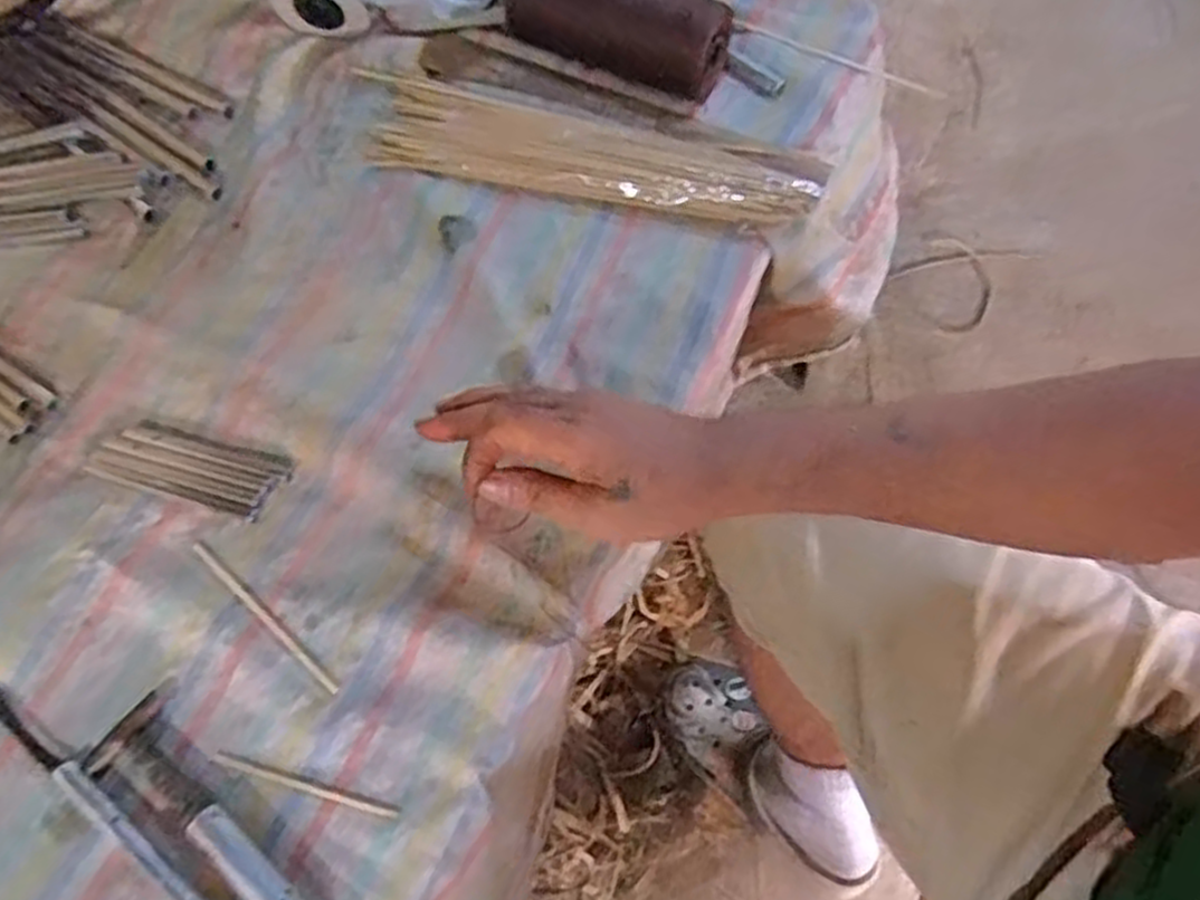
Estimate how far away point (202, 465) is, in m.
0.512
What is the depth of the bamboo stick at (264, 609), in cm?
47.5
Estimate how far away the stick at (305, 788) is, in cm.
43.5
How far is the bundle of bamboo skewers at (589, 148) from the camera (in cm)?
58.6
